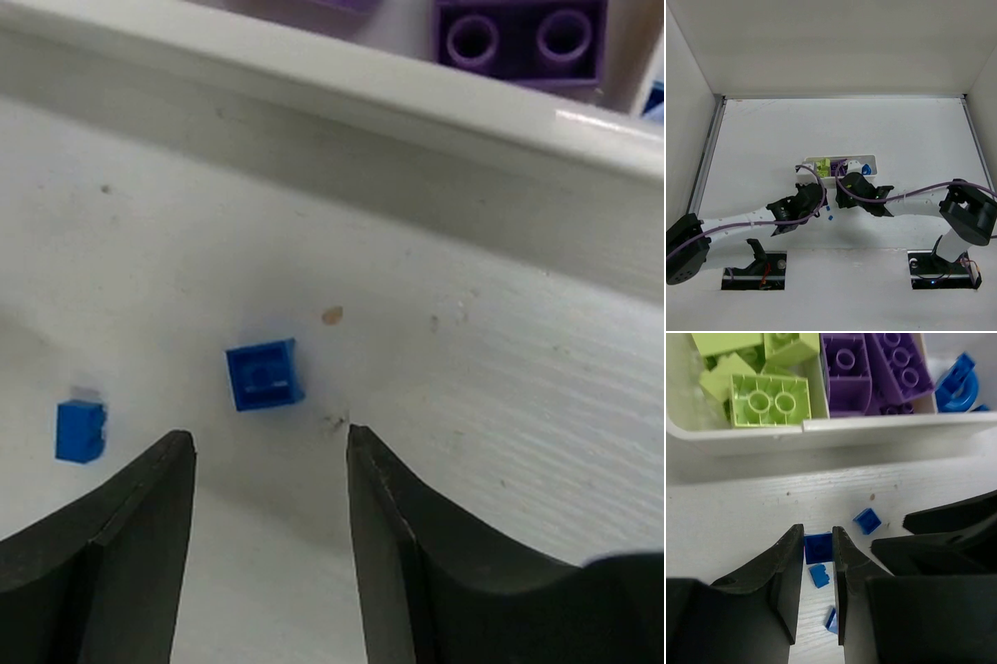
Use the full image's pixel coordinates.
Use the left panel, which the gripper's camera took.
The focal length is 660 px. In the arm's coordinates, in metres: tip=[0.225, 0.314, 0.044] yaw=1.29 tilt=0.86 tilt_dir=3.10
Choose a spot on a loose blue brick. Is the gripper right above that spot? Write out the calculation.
Loose blue brick: at (264, 373)
Going straight down, the gripper lands at: (294, 428)
Offset right in the image ≈ -0.004 m
Offset up in the image ≈ 0.014 m
Image right, in the arm's axes = (cos(yaw), sin(yaw)) = (cos(1.29), sin(1.29)) = (0.277, 0.961)
Image up, in the arm's axes = (-sin(yaw), cos(yaw)) = (-0.961, 0.277)
Move = offset right * image right + offset up * image up = -0.004 * (0.277, 0.961) + 0.014 * (-0.961, 0.277) = (-0.015, 0.000) m
Target = tip + move = (0.225, 0.314) + (-0.015, 0.000) = (0.210, 0.314) m
Distance to move = sqrt((-0.015)^2 + 0.000^2) = 0.015 m
Lined up (within 0.02 m)? 0.015 < 0.02, so yes
